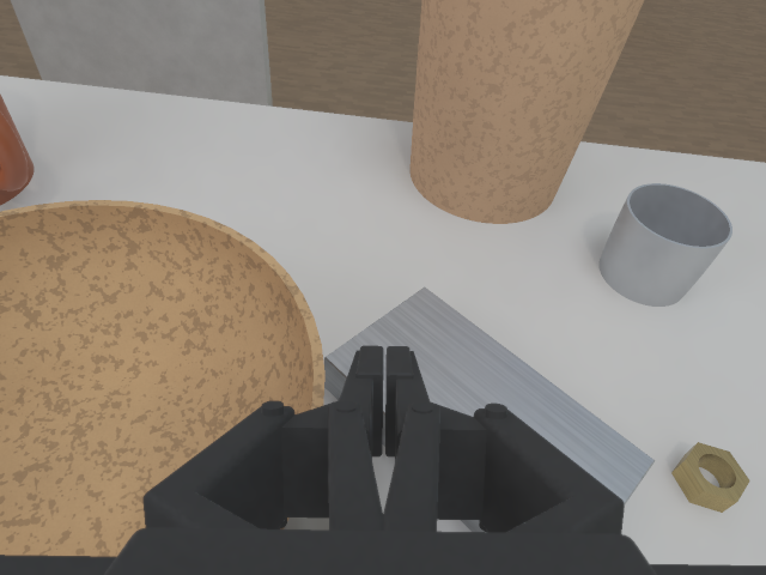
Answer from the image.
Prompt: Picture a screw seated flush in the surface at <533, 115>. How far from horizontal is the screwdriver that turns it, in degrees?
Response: 3 degrees

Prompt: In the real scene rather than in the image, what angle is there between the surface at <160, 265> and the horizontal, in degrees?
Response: 57 degrees

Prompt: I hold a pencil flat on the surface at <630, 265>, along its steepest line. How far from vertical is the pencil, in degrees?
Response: 3 degrees

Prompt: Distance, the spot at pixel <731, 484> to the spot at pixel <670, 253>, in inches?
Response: 3.7 in

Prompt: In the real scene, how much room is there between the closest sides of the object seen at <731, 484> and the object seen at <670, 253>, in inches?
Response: 3.0 in

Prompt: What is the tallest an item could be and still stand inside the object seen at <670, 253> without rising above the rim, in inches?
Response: 1.4 in

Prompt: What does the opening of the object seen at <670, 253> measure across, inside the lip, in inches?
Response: 1.7 in

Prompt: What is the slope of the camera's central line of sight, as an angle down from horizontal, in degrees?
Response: 47 degrees

